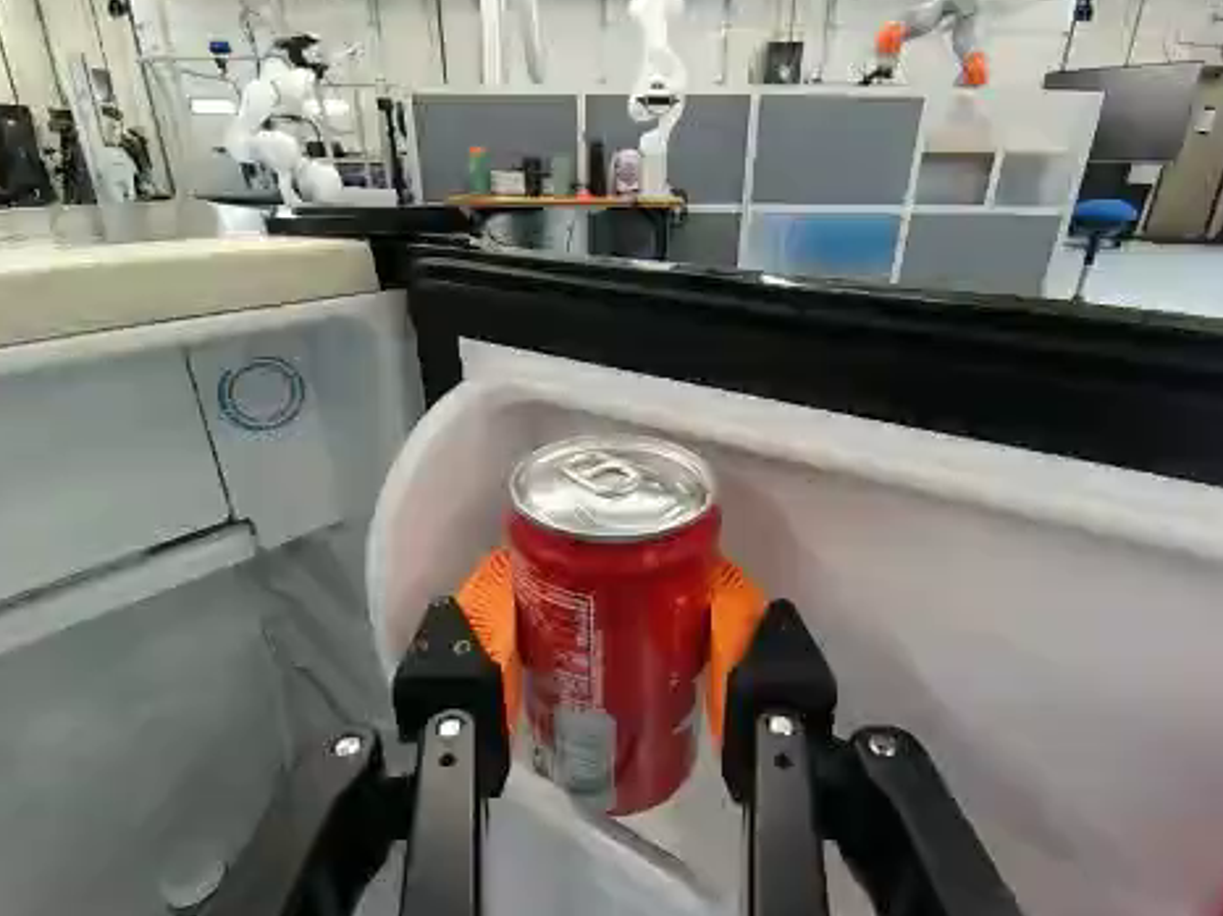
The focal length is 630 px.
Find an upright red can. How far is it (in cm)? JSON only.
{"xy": [612, 612], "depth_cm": 16.2}
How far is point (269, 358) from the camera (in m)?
0.318
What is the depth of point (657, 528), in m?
0.158
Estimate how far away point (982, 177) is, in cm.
330.0
